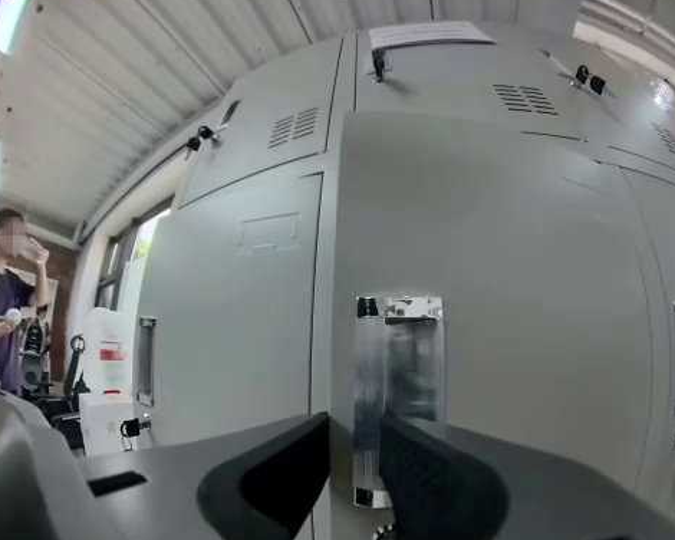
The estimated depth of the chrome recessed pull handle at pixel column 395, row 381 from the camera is 9.9 centimetres.
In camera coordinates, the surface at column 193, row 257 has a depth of 23.8 centimetres.
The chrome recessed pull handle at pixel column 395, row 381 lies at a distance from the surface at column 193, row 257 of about 25.6 centimetres.
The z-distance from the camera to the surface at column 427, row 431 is 6.8 centimetres.
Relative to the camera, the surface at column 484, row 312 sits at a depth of 11.9 centimetres.
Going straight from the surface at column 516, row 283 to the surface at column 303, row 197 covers 19.6 centimetres.
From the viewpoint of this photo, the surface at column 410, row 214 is 13.7 centimetres away.
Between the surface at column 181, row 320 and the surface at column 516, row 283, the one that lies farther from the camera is the surface at column 181, row 320.
